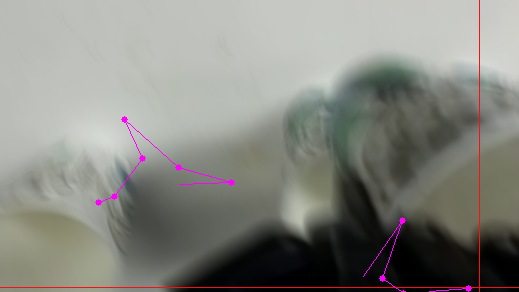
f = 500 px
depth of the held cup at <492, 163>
About 198 mm.
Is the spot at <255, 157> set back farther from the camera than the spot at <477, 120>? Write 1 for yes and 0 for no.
1
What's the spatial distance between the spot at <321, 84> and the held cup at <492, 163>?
Around 178 mm.
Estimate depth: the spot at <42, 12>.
About 333 mm.
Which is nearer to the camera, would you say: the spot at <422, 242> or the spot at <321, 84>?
The spot at <422, 242> is closer.
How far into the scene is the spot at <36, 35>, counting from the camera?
About 338 mm.
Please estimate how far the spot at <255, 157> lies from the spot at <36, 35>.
About 174 mm apart.
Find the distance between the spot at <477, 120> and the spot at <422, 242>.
Around 35 mm.
